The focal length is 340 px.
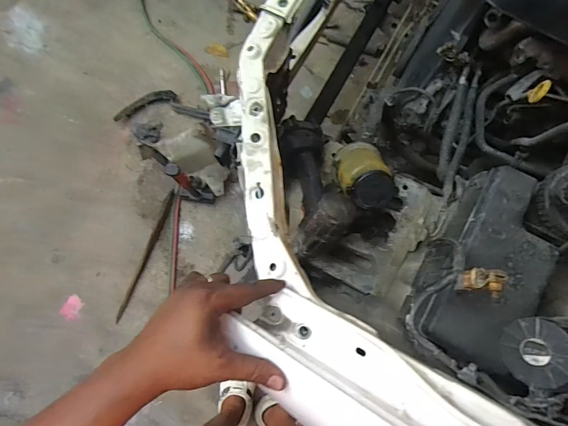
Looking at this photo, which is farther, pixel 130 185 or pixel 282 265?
pixel 130 185

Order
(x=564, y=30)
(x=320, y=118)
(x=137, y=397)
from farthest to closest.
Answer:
1. (x=320, y=118)
2. (x=564, y=30)
3. (x=137, y=397)

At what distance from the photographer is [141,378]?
0.986ft

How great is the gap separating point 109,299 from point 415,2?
1.531 metres

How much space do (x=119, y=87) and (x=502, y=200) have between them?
4.807 feet

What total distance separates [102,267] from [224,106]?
1.032 metres

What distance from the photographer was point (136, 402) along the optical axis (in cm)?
30.0

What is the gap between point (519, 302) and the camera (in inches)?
16.77

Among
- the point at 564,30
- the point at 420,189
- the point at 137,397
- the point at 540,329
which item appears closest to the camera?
the point at 137,397

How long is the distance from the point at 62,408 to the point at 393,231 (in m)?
0.536

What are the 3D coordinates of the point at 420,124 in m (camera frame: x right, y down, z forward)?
(0.290, -0.189, 0.724)

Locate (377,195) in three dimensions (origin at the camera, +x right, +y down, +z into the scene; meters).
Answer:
(0.140, -0.027, 0.512)

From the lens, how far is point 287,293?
1.266ft

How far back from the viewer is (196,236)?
1.320 m

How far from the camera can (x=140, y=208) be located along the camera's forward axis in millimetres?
1335

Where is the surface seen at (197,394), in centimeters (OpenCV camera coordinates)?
(-31.6, 66.1, 124.5)

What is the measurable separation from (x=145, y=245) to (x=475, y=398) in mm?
1192

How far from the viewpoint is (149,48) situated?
4.771 ft

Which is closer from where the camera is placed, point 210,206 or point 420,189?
point 420,189

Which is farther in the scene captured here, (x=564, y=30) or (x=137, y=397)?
(x=564, y=30)

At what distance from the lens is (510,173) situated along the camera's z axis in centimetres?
45.6

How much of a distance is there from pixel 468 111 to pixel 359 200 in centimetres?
28.8

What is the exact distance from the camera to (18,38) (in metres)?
1.542
